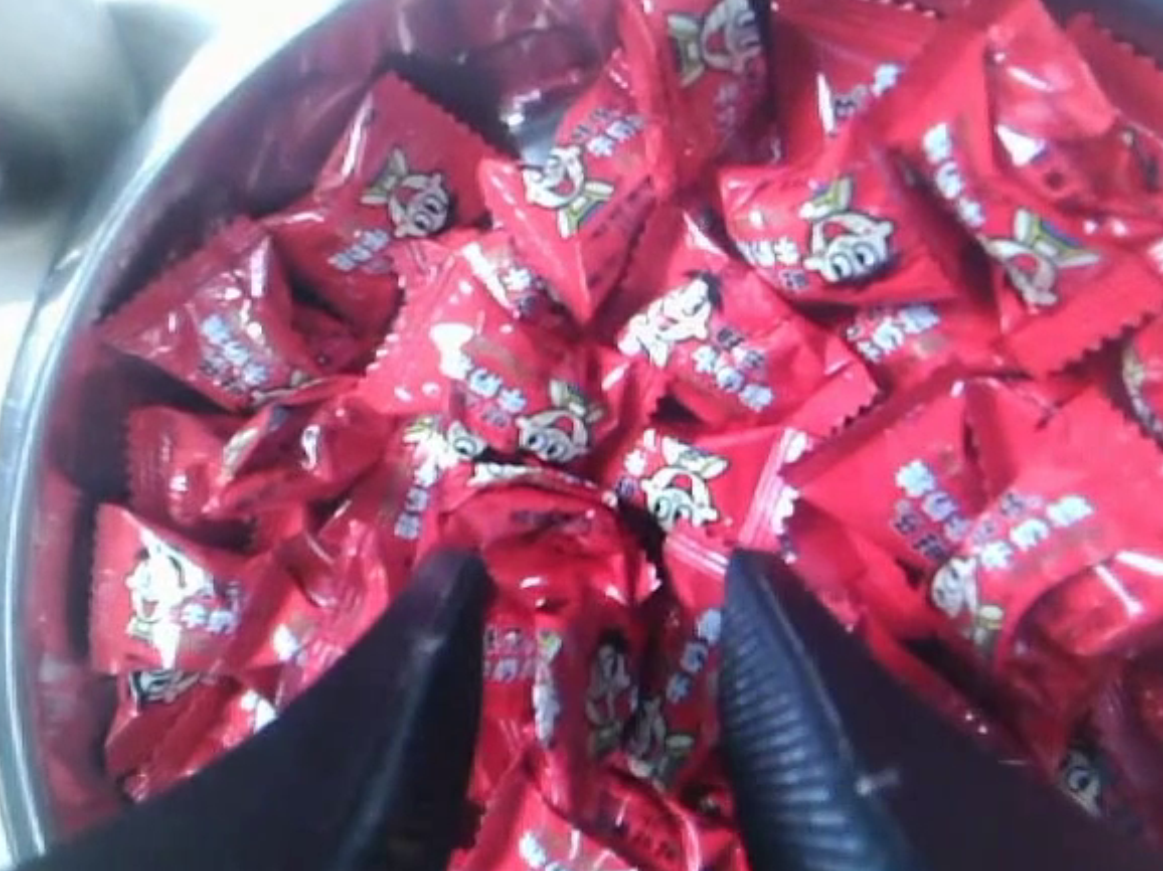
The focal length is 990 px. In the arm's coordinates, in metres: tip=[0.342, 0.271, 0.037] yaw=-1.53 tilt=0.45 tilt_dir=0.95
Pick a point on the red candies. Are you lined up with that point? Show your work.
Red candies: pixel (574, 407)
Going straight down, the gripper lands at: (663, 562)
Gap right in the picture ~ -0.013 m
Gap up in the picture ~ 0.022 m
Picture right, in the arm's axes = (cos(yaw), sin(yaw)) = (cos(-1.53), sin(-1.53)) = (0.041, -0.999)
Picture up, in the arm's axes = (-sin(yaw), cos(yaw)) = (0.999, 0.041)
Move = gap right * picture right + gap up * picture up = -0.013 * (0.041, -0.999) + 0.022 * (0.999, 0.041) = (0.021, 0.014) m
New position = tip + move = (0.342, 0.271) + (0.021, 0.014) = (0.363, 0.285) m
Distance to move = sqrt(0.021**2 + 0.014**2) = 0.025 m
Lined up (within 0.02 m)? 0.025 >= 0.02, so no
